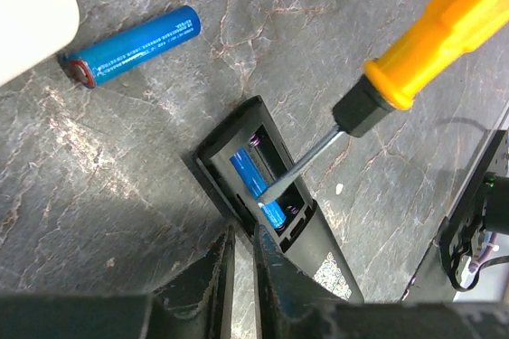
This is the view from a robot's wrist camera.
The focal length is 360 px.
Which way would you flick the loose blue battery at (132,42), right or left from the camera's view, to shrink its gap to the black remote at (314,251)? right
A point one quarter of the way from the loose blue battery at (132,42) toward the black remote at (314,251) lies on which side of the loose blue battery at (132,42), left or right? right
